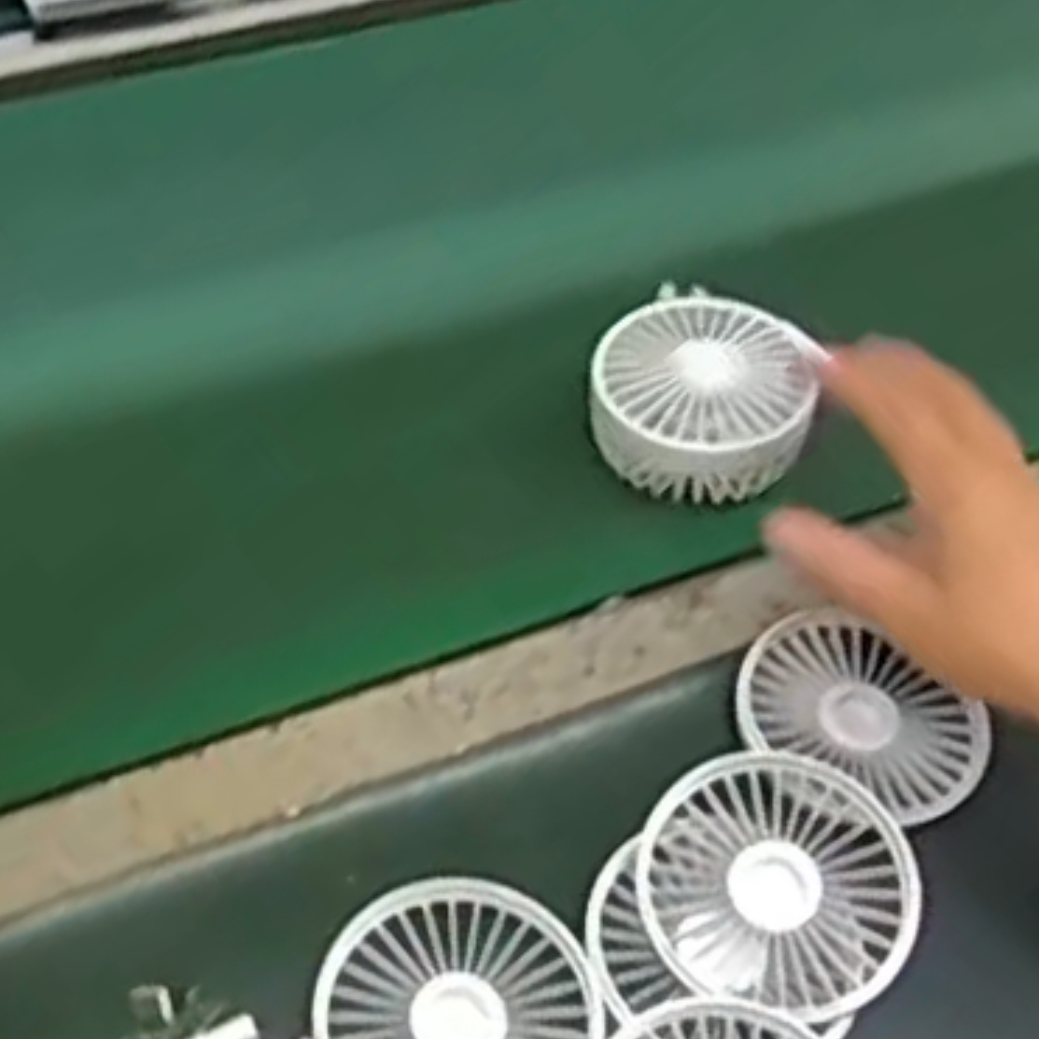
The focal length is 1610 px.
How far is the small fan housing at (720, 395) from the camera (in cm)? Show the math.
Opposite edges: (588, 395), (819, 395)
Real size ≈ 9.5 cm
Apparent size = 819 - 588 = 231 px
Distance from the camera = focal length · real size / apparent size = 1610 · 9.5 / 231 = 66.2 cm
